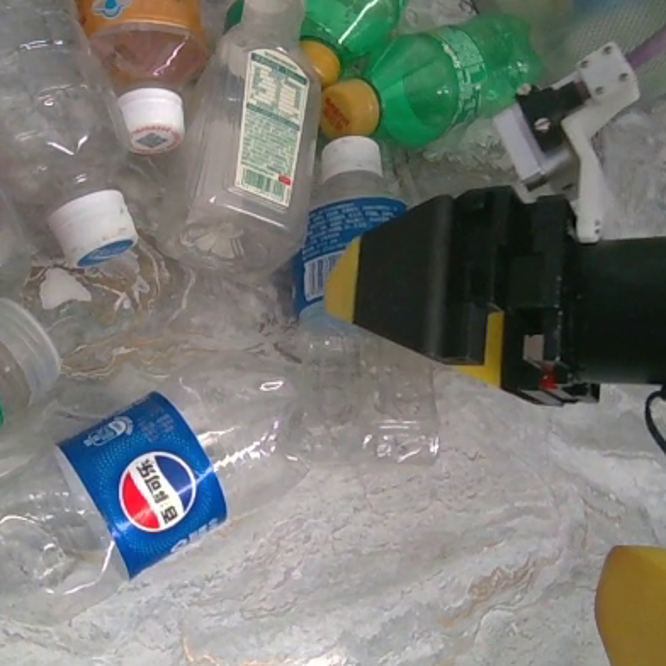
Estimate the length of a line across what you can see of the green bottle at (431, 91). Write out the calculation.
Physical size ≈ 5.6 cm
Edge pixels: (406, 35), (449, 130)
Size in pixels = √((449 − 406)² + (130 − 35)²) = 104 px
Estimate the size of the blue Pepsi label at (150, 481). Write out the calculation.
Physical size ≈ 5.2 cm
Edge pixels: (114, 415), (185, 545)
Size in pixels = √((185 − 114)² + (545 − 415)²) = 148 px
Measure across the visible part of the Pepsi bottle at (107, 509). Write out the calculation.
Physical size ≈ 5.2 cm
Edge pixels: (66, 438), (142, 570)
Size in pixels = √((142 − 66)² + (570 − 438)²) = 152 px
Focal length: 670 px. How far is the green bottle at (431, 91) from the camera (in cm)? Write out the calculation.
Distance = focal length × physical size / size in pixels = 670 × 5.6 / 104 = 36.1 cm
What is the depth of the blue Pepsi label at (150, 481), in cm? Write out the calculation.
Distance = focal length × physical size / size in pixels = 670 × 5.2 / 148 = 23.5 cm
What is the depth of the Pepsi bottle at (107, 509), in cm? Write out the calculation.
Distance = focal length × physical size / size in pixels = 670 × 5.2 / 152 = 22.9 cm
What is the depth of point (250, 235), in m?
0.287
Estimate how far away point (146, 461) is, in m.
0.226
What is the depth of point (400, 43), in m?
0.359
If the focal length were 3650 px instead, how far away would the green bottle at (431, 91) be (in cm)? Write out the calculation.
Distance = focal length × physical size / size in pixels = 3650 × 5.6 / 104 = 196.5 cm
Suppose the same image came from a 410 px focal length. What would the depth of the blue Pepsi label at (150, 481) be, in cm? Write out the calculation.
Distance = focal length × physical size / size in pixels = 410 × 5.2 / 148 = 14.4 cm
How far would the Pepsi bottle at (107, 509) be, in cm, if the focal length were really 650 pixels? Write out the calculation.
Distance = focal length × physical size / size in pixels = 650 × 5.2 / 152 = 22.2 cm
